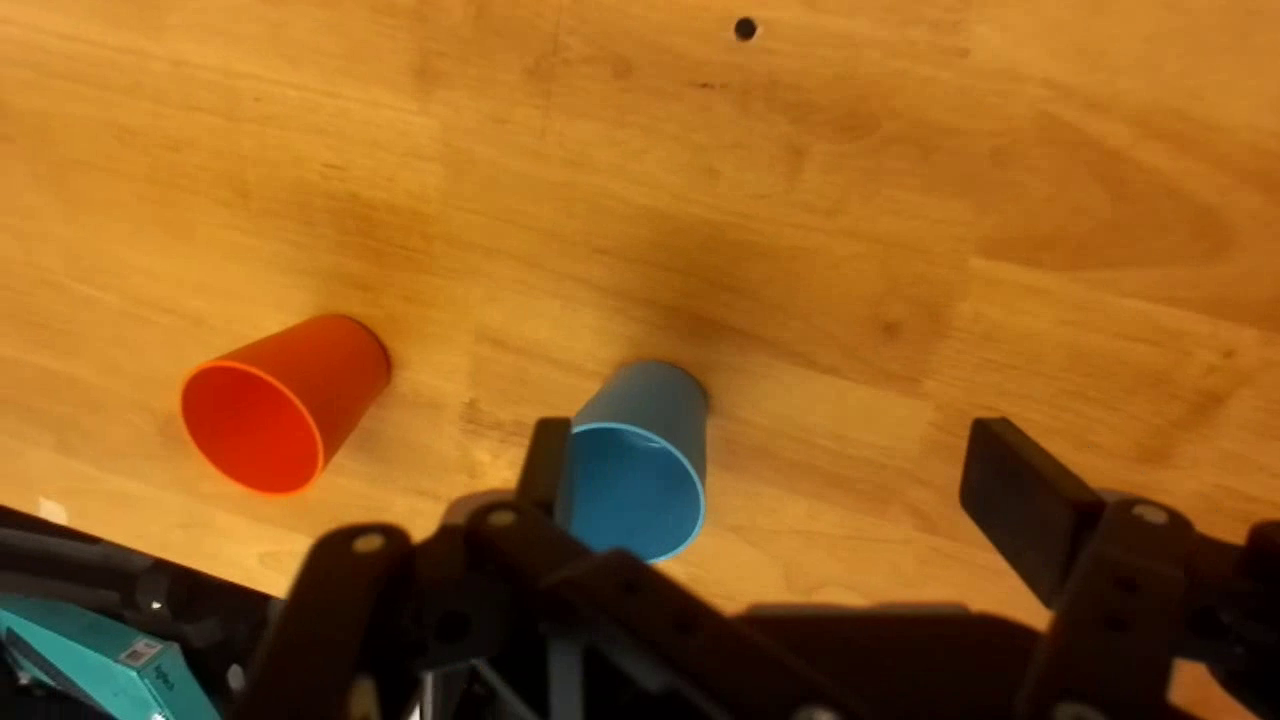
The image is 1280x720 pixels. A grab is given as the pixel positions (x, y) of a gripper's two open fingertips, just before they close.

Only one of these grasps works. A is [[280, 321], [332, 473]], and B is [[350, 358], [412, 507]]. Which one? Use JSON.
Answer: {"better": "A", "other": "slips"}

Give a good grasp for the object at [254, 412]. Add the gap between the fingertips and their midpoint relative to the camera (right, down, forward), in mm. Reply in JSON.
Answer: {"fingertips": [[226, 334], [348, 465]], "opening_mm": 90, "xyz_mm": [-183, 20, 381]}

